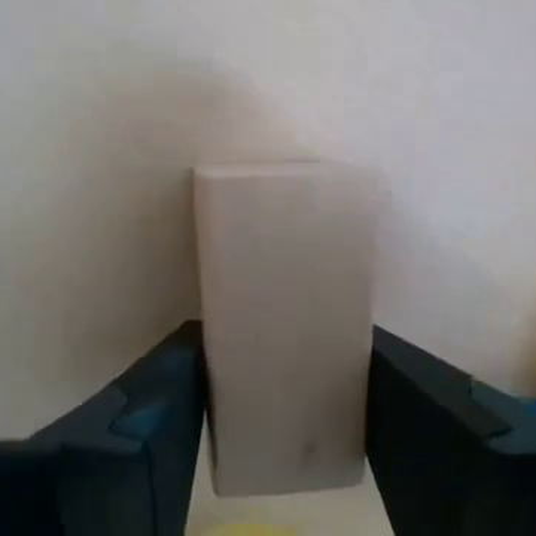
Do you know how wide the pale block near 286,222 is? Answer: 2.9 cm.
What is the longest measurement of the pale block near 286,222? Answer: 6.1 cm.
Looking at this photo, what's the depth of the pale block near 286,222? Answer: 7.9 cm.
